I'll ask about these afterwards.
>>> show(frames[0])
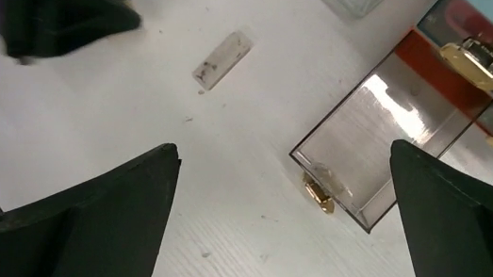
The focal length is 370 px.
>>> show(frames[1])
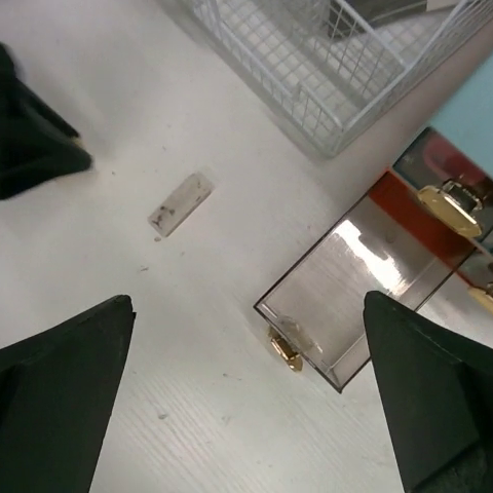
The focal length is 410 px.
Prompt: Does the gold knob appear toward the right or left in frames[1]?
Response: Right.

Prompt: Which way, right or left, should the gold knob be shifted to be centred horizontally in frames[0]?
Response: Left.

